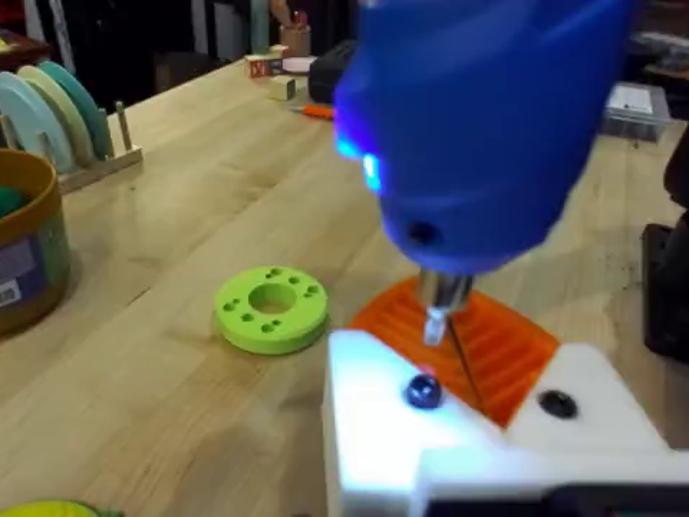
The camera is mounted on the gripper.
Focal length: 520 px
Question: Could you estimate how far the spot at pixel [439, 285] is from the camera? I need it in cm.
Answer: Close to 11.5 cm.

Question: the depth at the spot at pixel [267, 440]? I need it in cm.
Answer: It's about 32.8 cm away.

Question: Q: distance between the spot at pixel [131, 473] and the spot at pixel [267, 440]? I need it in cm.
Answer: That's roughly 8.3 cm.

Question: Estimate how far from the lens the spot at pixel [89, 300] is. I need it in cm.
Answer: Maybe 42.3 cm.

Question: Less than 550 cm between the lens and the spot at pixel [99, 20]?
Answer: Yes.

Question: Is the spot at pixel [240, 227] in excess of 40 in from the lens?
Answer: No.

